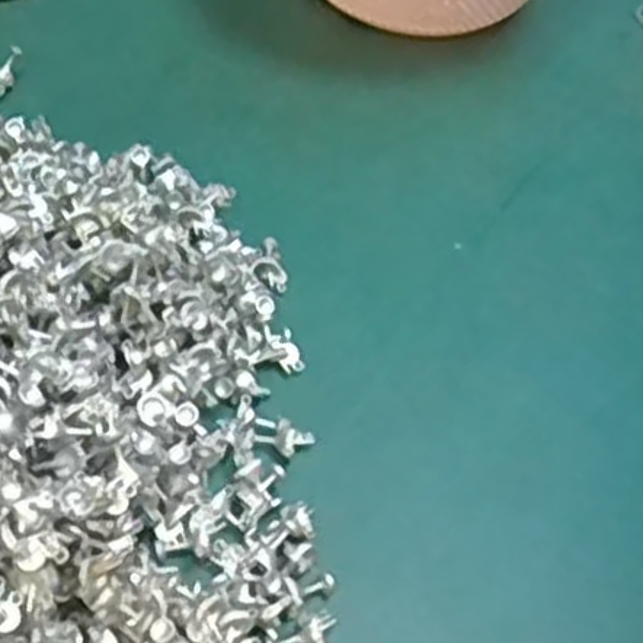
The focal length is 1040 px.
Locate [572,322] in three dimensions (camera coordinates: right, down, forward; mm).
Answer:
(83, 0, 355)

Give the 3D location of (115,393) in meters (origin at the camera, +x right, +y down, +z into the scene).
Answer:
(-0.057, 0.020, 0.285)

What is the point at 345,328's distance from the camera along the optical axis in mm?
337

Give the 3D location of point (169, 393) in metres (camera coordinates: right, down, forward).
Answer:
(-0.042, 0.020, 0.285)

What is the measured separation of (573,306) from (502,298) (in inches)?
0.97

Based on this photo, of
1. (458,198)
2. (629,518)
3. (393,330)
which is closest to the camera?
(629,518)

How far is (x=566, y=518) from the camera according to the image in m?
0.31

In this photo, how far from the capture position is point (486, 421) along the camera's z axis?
32.5 cm

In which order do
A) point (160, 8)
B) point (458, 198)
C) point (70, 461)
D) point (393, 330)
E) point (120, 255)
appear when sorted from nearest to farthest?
point (70, 461), point (120, 255), point (393, 330), point (458, 198), point (160, 8)

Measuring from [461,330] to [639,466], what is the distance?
68mm

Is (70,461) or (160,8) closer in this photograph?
(70,461)

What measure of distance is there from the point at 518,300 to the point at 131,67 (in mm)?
176

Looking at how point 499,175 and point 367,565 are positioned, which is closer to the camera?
point 367,565

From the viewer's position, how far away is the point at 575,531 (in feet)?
1.00

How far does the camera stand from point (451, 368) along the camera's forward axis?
0.34 meters

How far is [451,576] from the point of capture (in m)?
0.29

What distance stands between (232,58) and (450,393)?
6.74 inches

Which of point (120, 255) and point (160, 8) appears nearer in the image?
point (120, 255)

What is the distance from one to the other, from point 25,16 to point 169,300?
0.18 meters

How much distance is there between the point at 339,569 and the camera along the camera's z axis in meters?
0.28

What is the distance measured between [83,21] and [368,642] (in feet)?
0.91

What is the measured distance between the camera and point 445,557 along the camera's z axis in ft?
0.95

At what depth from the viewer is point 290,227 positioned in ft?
1.19
